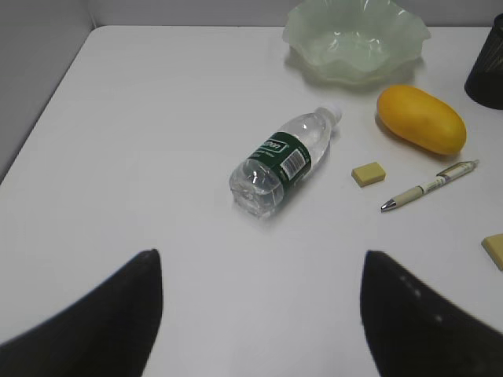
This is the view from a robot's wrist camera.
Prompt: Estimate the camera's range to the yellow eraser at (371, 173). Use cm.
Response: Approx. 44.8 cm.

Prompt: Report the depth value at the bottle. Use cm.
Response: Approx. 40.8 cm.

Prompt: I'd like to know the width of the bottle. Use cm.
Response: Approx. 5.6 cm.

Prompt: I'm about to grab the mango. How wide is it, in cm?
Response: Approx. 5.9 cm.

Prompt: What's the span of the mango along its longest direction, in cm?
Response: Approx. 11.5 cm.

